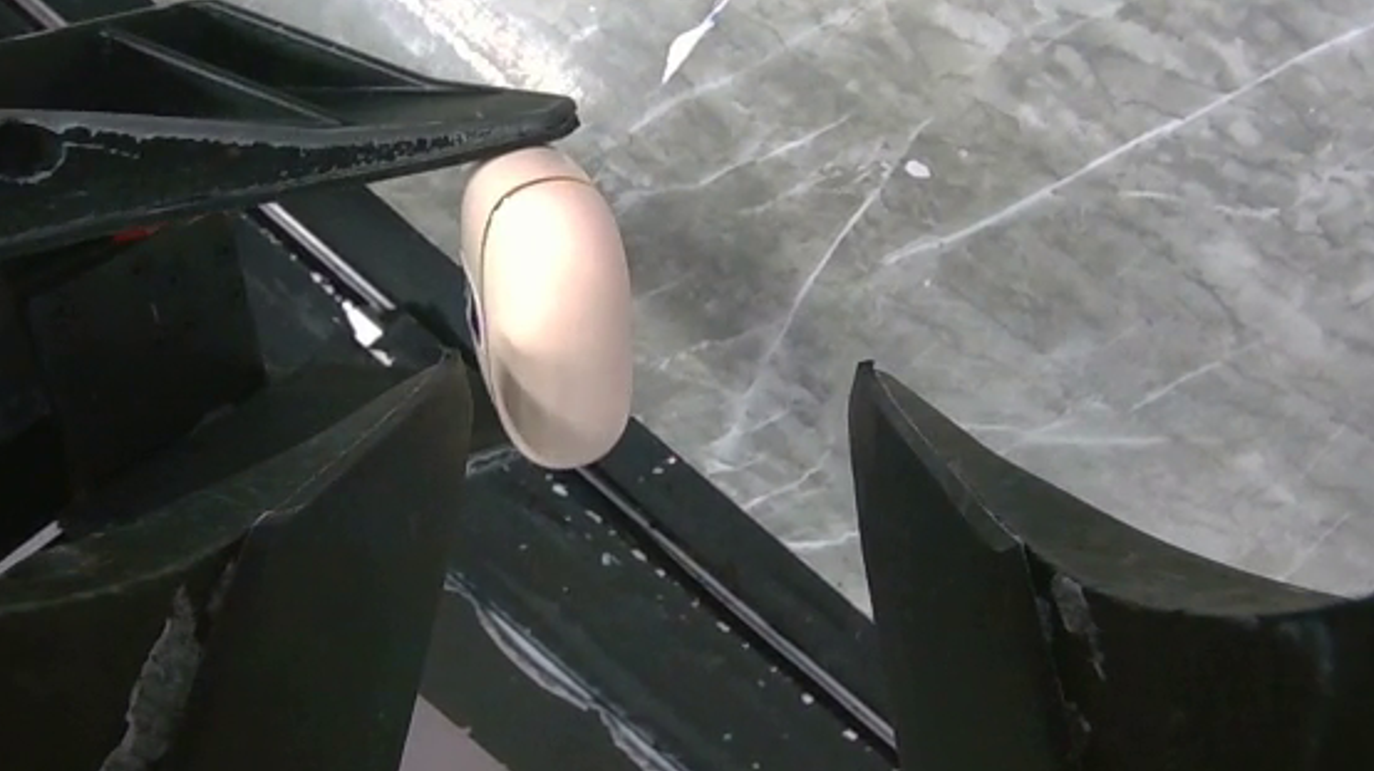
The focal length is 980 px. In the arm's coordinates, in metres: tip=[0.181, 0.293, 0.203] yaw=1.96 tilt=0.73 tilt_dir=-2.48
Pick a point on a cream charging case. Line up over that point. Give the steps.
Cream charging case: pixel (539, 236)
Spot straight below the gripper: (812, 229)
Offset right in the picture ≈ -0.017 m
Offset up in the picture ≈ 0.023 m
Picture right, in the arm's axes = (cos(yaw), sin(yaw)) = (cos(1.96), sin(1.96)) = (-0.379, 0.925)
Picture up, in the arm's axes = (-sin(yaw), cos(yaw)) = (-0.925, -0.379)
Move = offset right · picture right + offset up · picture up = -0.017 · (-0.379, 0.925) + 0.023 · (-0.925, -0.379) = (-0.015, -0.024) m
Goal = tip + move = (0.181, 0.293) + (-0.015, -0.024) = (0.166, 0.269) m
Length of the move = √((-0.015)² + (-0.024)²) = 0.028 m
Already lined up (within 0.02 m)? 0.028 ≥ 0.02, so no
